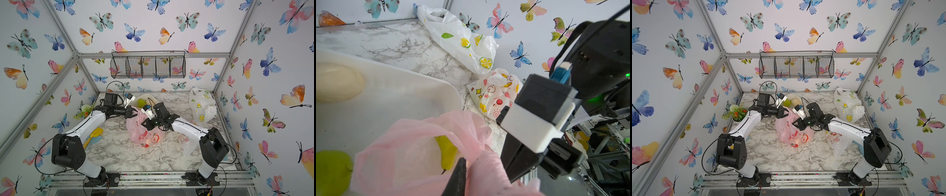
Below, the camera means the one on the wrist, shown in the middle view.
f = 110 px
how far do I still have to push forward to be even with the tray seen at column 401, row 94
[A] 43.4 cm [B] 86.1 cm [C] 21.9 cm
[C] 21.9 cm

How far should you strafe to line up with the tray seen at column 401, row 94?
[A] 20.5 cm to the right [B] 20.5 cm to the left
[B] 20.5 cm to the left

